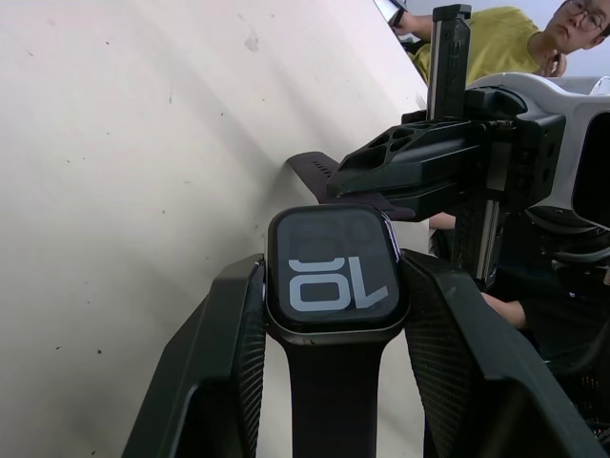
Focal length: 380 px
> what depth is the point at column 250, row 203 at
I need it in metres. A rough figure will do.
Approximately 0.20 metres.
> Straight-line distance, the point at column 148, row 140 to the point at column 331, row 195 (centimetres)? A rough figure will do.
About 9 centimetres.
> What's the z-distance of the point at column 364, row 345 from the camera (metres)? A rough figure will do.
About 0.09 metres from the camera.
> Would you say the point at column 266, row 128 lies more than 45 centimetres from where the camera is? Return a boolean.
false
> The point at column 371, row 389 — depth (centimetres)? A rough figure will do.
The depth is 9 centimetres.
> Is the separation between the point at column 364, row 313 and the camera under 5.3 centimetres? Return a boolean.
false
